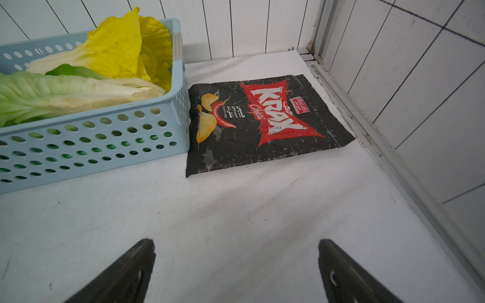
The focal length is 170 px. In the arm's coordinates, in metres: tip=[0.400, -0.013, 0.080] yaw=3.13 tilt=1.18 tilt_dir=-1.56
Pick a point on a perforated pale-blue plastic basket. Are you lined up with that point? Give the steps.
Perforated pale-blue plastic basket: pixel (53, 149)
Spot straight below the gripper: (240, 269)
Offset right in the image ≈ -0.182 m
Offset up in the image ≈ 0.084 m
Image right, in the arm's axes = (cos(yaw), sin(yaw)) = (cos(3.13), sin(3.13)) = (-1.000, 0.012)
Image up, in the arm's axes = (-sin(yaw), cos(yaw)) = (-0.012, -1.000)
Move = offset right × image right + offset up × image up = -0.182 × (-1.000, 0.012) + 0.084 × (-0.012, -1.000) = (0.181, -0.086) m
Goal = tip + move = (0.400, -0.013) + (0.181, -0.086) = (0.581, -0.099) m
Distance to move = √(0.181² + (-0.086)²) = 0.200 m
Lined up (within 0.02 m)? 0.200 ≥ 0.02, so no
